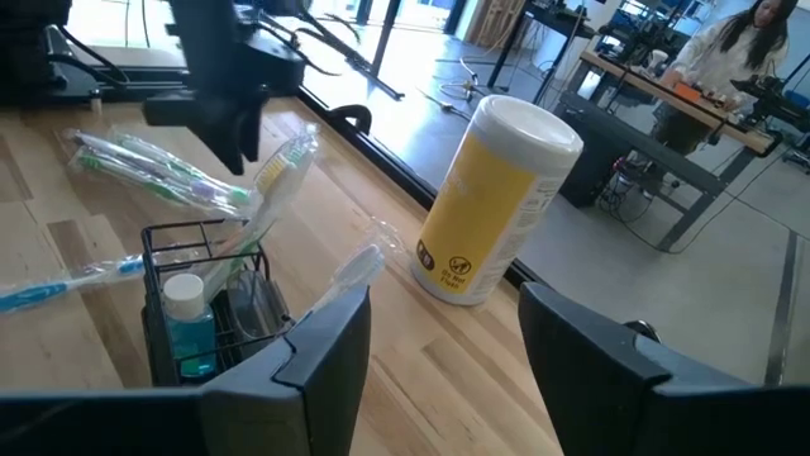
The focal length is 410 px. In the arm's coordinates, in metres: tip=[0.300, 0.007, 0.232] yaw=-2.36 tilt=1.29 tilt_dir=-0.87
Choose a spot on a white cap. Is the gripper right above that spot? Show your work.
White cap: at (184, 286)
Going straight down, the gripper lands: below the image
Offset right in the image ≈ -0.119 m
Offset up in the image ≈ 0.101 m
Image right, in the arm's axes = (cos(yaw), sin(yaw)) = (cos(-2.36), sin(-2.36)) = (-0.710, -0.704)
Image up, in the arm's axes = (-sin(yaw), cos(yaw)) = (0.704, -0.710)
Move = offset right × image right + offset up × image up = -0.119 × (-0.710, -0.704) + 0.101 × (0.704, -0.710) = (0.156, 0.012) m
New position = tip + move = (0.300, 0.007) + (0.156, 0.012) = (0.456, 0.019) m
Distance to move = √(0.156² + 0.012²) = 0.156 m
Lined up (within 0.02 m)? 0.156 ≥ 0.02, so no
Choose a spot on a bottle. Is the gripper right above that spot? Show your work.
Bottle: at (190, 316)
Going straight down, the gripper lands: below the image
Offset right in the image ≈ -0.112 m
Offset up in the image ≈ 0.093 m
Image right, in the arm's axes = (cos(yaw), sin(yaw)) = (cos(-2.36), sin(-2.36)) = (-0.710, -0.704)
Image up, in the arm's axes = (-sin(yaw), cos(yaw)) = (0.704, -0.710)
Move = offset right × image right + offset up × image up = -0.112 × (-0.710, -0.704) + 0.093 × (0.704, -0.710) = (0.145, 0.013) m
New position = tip + move = (0.300, 0.007) + (0.145, 0.013) = (0.445, 0.020) m
Distance to move = √(0.145² + 0.013²) = 0.146 m
Lined up (within 0.02 m)? 0.146 ≥ 0.02, so no
